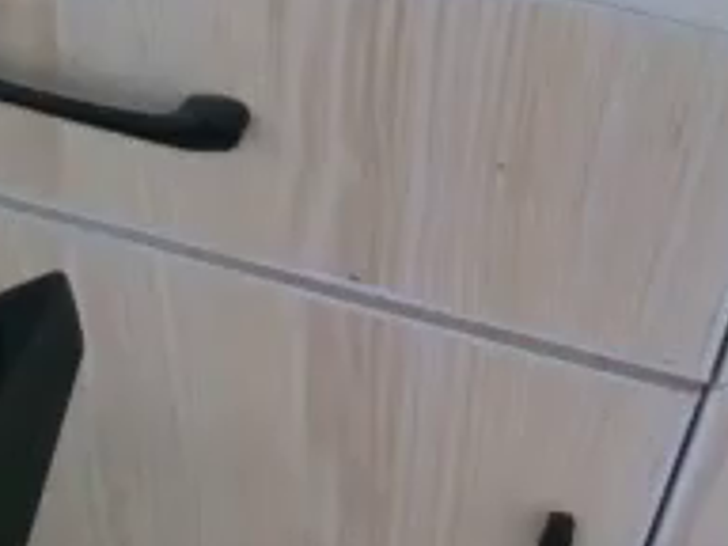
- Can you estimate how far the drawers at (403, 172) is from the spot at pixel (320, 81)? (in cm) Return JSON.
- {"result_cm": 4.0}
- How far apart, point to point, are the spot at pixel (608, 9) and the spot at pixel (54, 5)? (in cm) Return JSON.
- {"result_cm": 16.7}
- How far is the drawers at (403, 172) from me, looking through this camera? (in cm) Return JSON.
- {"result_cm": 40.1}
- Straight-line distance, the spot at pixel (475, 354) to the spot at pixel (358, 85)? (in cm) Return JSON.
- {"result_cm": 12.1}
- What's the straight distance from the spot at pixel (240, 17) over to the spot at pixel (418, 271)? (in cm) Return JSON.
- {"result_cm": 10.7}
